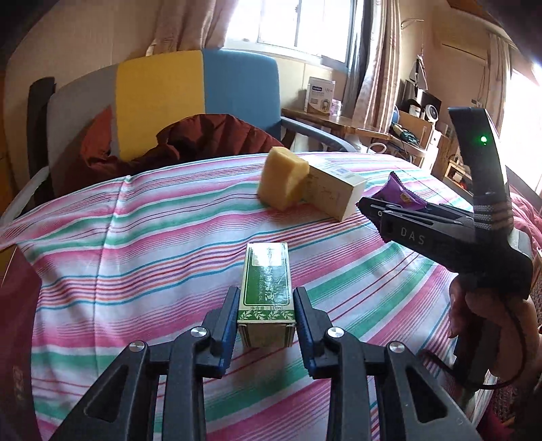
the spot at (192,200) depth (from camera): 0.248 m.
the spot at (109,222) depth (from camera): 0.201 m.
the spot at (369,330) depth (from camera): 0.133 m.
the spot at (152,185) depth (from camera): 0.275 m.
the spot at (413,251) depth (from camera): 0.216 m.
